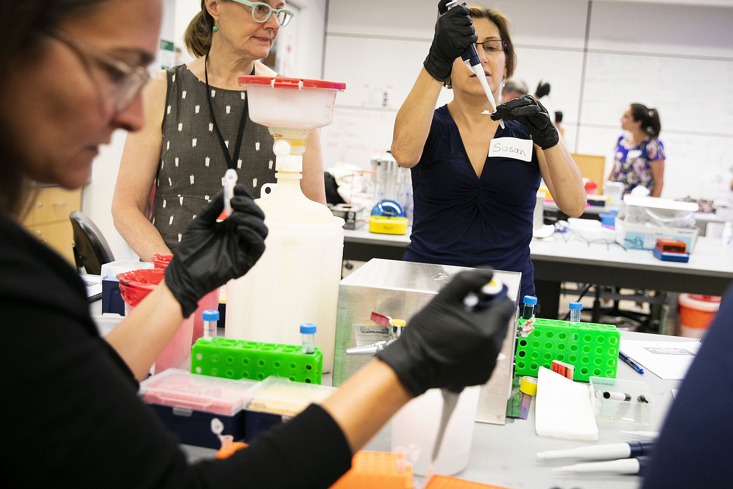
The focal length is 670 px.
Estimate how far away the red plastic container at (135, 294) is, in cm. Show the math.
Edges: (137, 269), (182, 367)
True span ≈ 21.7 cm
Span in the image = √((182 - 137)² + (367 - 269)²) = 108 px
Distance = focal length × true span / span in the image = 670 × 21.7 / 108 = 134.6 cm
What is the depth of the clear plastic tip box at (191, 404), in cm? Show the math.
Edges: (141, 382), (250, 399)
True span ≈ 17.8 cm
Span in the image = √((250 - 141)² + (399 - 382)²) = 110 px
Distance = focal length × true span / span in the image = 670 × 17.8 / 110 = 108.4 cm
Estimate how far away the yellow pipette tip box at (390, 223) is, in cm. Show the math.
Edges: (369, 224), (406, 226)
True span ≈ 19.8 cm
Span in the image = √((406 - 369)² + (226 - 224)²) = 37 px
Distance = focal length × true span / span in the image = 670 × 19.8 / 37 = 358.5 cm
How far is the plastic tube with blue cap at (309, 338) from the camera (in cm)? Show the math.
Edges: (308, 322), (308, 354)
True span ≈ 5.9 cm
Span in the image = 354 - 322 = 32 px
Distance = focal length × true span / span in the image = 670 × 5.9 / 32 = 123.5 cm
